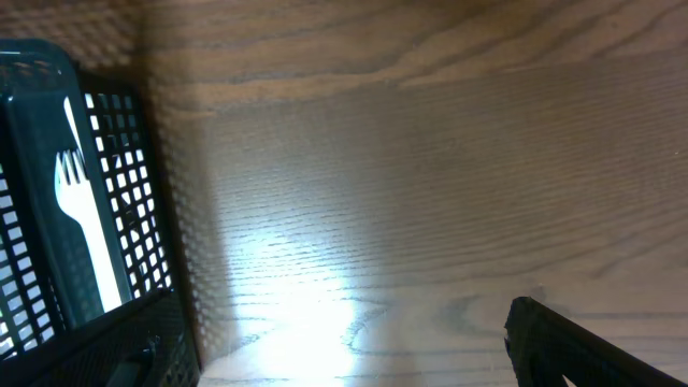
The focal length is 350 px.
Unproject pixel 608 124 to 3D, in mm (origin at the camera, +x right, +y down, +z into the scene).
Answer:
(205, -52, 264)

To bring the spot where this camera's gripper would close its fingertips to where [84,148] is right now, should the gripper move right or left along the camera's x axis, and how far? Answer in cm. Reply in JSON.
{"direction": "left", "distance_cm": 13.7}

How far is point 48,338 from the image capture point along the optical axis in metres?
0.27

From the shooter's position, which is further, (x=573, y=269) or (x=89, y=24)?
(x=573, y=269)

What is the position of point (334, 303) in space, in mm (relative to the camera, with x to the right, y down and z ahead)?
(-5, 96, 300)

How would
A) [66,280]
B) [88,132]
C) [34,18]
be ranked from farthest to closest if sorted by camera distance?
[66,280] > [34,18] > [88,132]

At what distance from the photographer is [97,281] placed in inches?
11.05

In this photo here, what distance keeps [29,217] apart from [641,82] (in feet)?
1.56

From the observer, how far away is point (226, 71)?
0.838ft

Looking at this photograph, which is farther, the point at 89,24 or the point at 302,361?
the point at 302,361

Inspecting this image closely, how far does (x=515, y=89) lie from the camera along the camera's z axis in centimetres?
25.9

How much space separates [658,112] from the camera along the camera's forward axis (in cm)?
26.2

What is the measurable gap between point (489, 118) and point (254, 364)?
290 millimetres

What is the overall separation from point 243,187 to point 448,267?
0.18 metres

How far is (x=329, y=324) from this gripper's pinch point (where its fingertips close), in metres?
0.23

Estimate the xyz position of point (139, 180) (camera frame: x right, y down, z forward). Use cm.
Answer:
(-13.9, -0.8, 24.0)

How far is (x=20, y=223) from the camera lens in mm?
260

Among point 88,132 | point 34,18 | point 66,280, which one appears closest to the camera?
point 88,132

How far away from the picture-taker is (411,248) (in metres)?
0.29

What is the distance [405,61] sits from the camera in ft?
0.83

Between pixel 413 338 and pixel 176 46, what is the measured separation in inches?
11.93

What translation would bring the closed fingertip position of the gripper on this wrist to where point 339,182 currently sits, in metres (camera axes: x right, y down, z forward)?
(-0.001, -0.043, 0.180)

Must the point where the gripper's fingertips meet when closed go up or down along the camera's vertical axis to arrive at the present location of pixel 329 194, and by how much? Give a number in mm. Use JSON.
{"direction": "up", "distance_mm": 33}

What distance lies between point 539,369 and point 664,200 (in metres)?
0.29

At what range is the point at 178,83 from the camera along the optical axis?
0.843 ft

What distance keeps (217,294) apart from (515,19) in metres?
0.32

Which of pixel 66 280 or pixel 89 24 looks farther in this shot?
pixel 66 280
